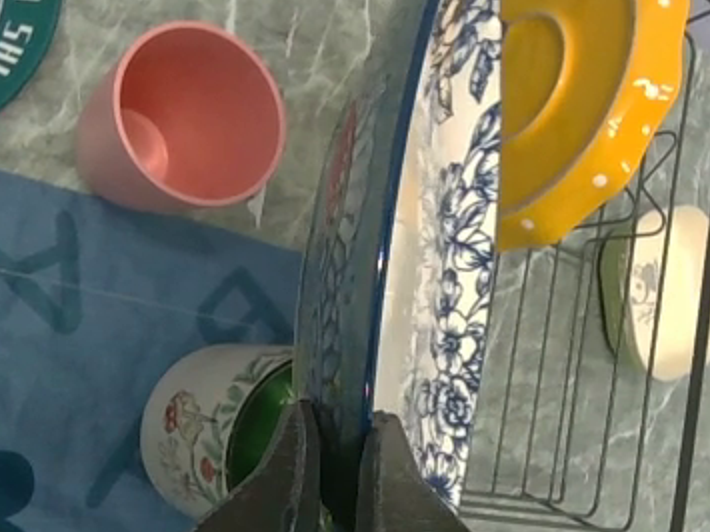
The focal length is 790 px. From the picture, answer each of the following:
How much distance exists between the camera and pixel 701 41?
76.2cm

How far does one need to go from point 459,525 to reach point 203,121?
0.342 m

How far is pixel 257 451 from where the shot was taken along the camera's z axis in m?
0.342

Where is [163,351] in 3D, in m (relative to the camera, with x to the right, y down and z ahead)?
(-0.105, 0.047, 0.432)

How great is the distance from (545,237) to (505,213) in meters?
0.026

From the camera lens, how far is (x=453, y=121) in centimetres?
19.0

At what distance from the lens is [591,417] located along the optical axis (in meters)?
0.645

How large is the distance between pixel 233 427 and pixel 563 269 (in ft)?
1.230

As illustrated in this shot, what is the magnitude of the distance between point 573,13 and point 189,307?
0.266m

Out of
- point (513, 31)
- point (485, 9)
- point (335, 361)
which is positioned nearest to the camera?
point (335, 361)

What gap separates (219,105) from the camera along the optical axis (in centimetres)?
38.8

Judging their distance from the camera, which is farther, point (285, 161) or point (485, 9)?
point (285, 161)

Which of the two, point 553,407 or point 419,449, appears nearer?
point 419,449

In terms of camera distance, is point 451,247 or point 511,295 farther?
point 511,295

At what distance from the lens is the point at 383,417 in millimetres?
134

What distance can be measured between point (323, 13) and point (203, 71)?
162mm

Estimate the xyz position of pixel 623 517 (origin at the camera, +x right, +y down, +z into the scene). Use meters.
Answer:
(0.236, 0.221, 0.664)

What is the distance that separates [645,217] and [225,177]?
428 mm

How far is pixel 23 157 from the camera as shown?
0.401 meters

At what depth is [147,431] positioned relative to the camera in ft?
1.362

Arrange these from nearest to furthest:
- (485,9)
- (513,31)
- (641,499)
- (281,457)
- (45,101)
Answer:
1. (281,457)
2. (485,9)
3. (45,101)
4. (513,31)
5. (641,499)

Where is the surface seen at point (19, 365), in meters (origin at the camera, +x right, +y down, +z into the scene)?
(-0.165, 0.049, 0.388)

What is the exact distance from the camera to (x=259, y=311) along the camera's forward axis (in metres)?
0.466
